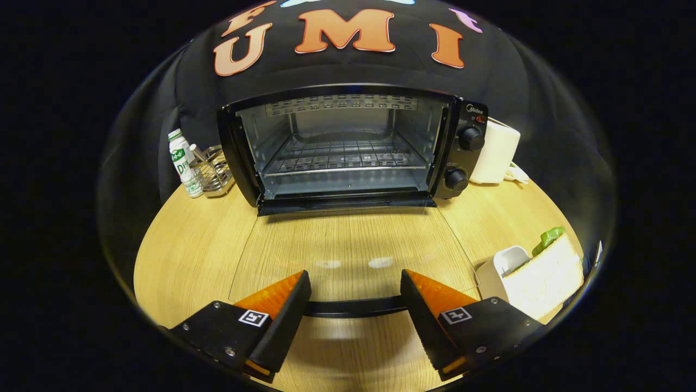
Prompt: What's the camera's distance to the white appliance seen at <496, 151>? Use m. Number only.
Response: 0.254

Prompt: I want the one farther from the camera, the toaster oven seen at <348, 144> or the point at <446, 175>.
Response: toaster oven seen at <348, 144>

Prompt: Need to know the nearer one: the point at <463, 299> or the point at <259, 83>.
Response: point at <463, 299>

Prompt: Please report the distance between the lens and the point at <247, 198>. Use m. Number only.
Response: 0.215

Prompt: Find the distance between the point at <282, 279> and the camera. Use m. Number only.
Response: 0.175

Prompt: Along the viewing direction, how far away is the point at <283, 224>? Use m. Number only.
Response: 0.244

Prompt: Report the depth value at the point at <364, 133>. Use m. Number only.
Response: 0.380

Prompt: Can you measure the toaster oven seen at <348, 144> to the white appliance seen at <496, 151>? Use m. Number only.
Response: 0.315

